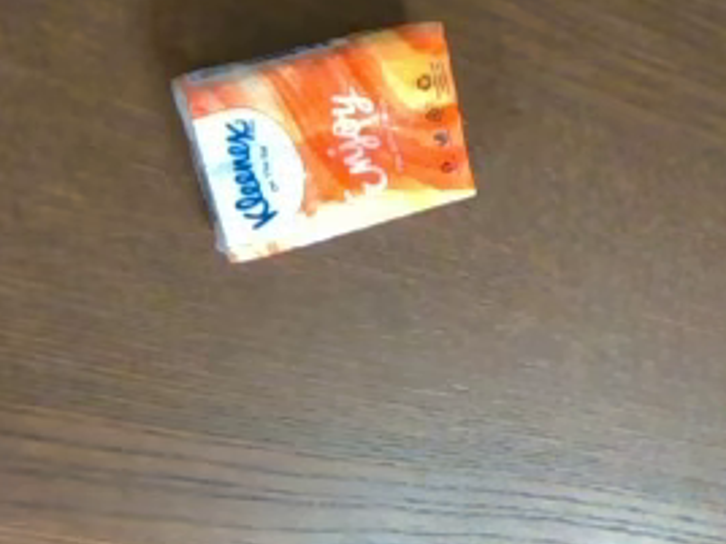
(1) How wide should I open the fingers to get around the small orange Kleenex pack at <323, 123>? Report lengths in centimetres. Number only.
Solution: 5.1
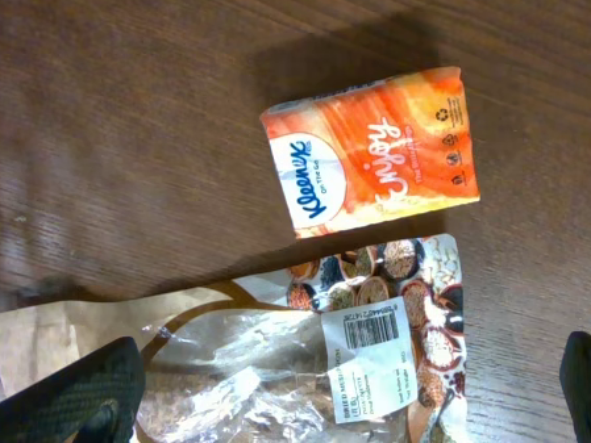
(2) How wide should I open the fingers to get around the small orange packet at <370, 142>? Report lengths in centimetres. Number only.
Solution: 5.1
